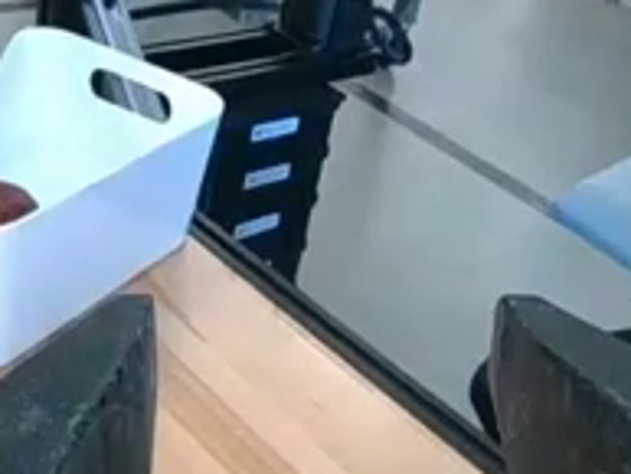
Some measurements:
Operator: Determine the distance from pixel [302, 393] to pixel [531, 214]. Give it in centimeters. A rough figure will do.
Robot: approx. 212 cm
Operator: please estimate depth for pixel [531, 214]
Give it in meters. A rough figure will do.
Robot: approx. 2.55 m
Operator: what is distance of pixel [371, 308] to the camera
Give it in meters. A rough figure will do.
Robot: approx. 2.09 m
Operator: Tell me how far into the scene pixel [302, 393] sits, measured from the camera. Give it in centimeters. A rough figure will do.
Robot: approx. 49 cm
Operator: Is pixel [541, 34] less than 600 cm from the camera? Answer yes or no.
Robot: yes
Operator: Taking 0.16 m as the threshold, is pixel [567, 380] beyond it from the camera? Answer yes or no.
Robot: no
